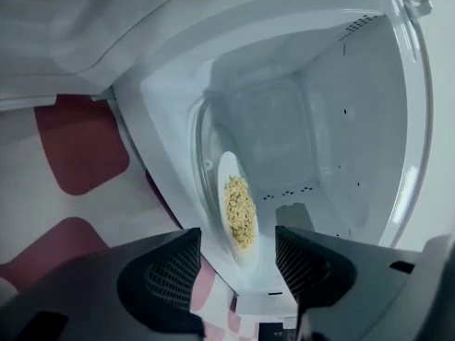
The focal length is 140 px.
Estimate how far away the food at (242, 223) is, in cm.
17.1
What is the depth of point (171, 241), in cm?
6.7
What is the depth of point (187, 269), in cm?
7.3
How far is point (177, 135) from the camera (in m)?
0.114
